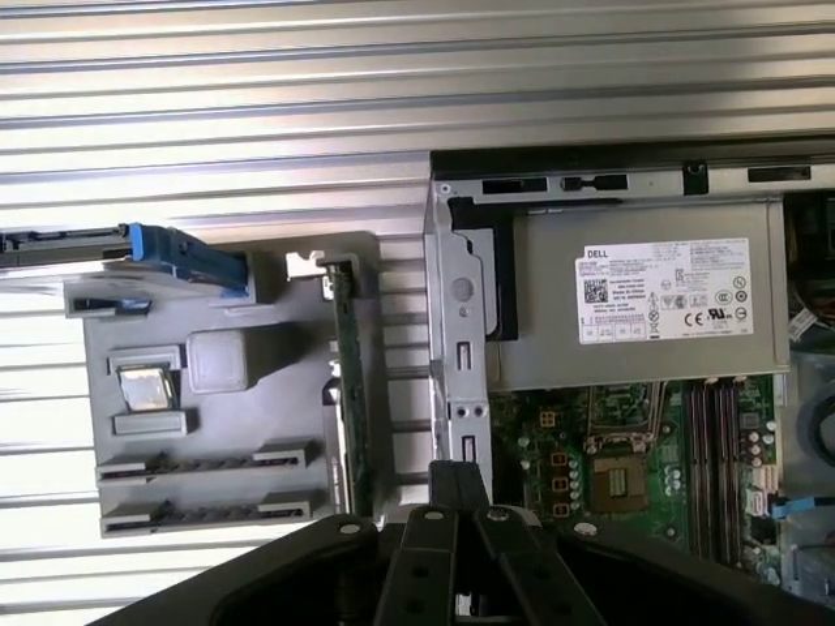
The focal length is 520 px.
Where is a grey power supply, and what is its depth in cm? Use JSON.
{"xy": [652, 307], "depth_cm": 22.4}
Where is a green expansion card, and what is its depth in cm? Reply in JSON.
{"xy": [349, 378], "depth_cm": 31.5}
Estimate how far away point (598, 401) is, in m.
0.366
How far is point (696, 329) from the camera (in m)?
0.224
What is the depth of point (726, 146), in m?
0.215
